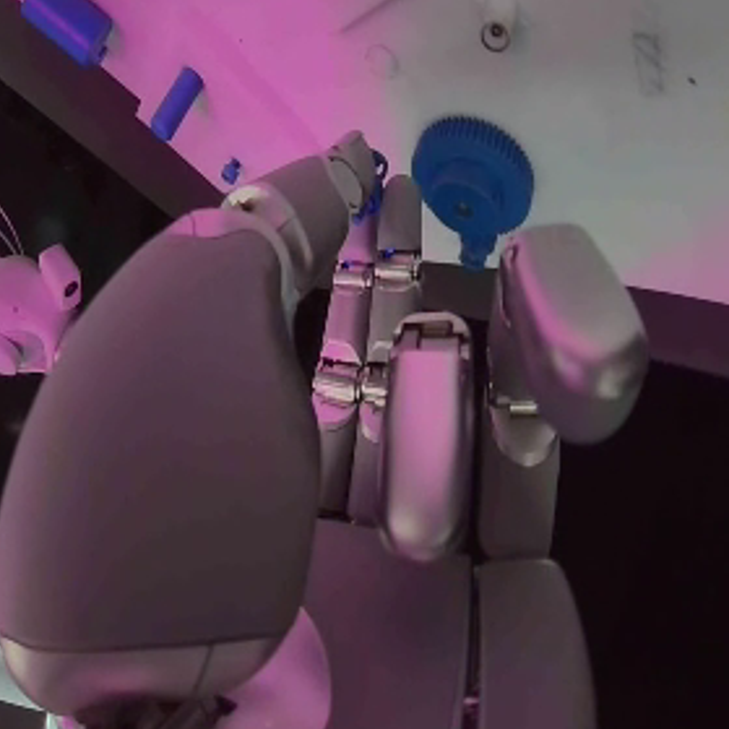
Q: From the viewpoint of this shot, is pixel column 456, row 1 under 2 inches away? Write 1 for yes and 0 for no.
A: 0
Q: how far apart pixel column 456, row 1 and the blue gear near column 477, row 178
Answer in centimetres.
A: Somewhere around 6.1 centimetres.
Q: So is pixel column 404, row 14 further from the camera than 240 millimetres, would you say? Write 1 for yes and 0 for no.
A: 0
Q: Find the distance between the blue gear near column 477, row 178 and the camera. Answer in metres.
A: The camera is 0.145 metres from the blue gear near column 477, row 178.
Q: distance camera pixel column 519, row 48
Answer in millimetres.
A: Depth: 102 millimetres.
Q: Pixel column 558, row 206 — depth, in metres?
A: That's 0.157 metres.
